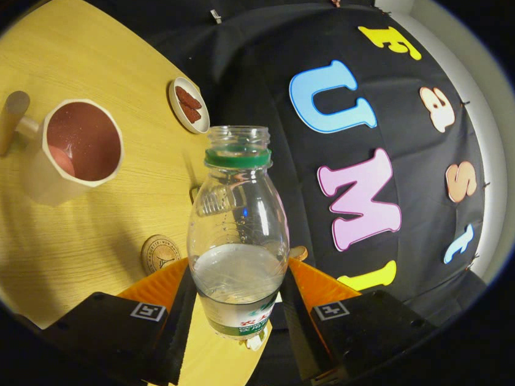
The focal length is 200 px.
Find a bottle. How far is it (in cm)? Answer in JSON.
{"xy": [237, 235], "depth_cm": 9.4}
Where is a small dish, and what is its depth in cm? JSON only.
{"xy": [189, 105], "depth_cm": 59.0}
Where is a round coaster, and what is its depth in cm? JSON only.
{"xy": [160, 253], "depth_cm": 28.9}
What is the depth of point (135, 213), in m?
0.295
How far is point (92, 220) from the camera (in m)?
0.208
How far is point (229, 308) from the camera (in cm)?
9.9
